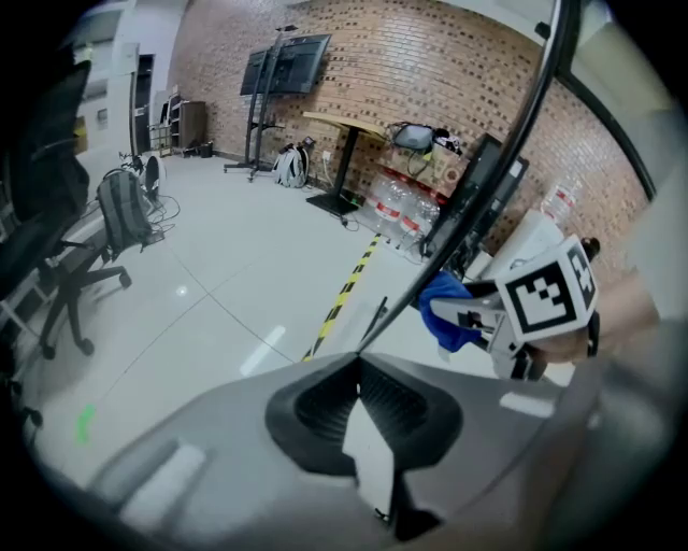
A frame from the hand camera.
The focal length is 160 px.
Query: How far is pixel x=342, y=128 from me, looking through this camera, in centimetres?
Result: 114.5
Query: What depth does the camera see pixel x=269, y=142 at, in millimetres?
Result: 1486
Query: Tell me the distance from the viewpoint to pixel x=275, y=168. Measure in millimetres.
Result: 1338
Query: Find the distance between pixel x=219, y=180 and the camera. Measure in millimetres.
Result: 1192
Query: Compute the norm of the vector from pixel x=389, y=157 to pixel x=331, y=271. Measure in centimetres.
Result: 85.9
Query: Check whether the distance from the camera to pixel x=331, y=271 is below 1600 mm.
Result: yes
